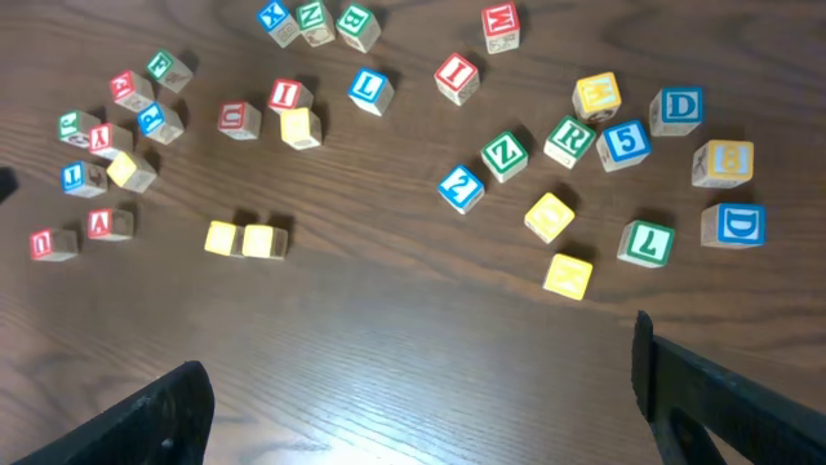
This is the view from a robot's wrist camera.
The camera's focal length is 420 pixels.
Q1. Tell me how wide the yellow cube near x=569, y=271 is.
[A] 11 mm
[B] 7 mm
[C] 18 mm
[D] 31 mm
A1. [D] 31 mm

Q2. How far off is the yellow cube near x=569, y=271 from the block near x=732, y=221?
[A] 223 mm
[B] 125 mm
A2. [B] 125 mm

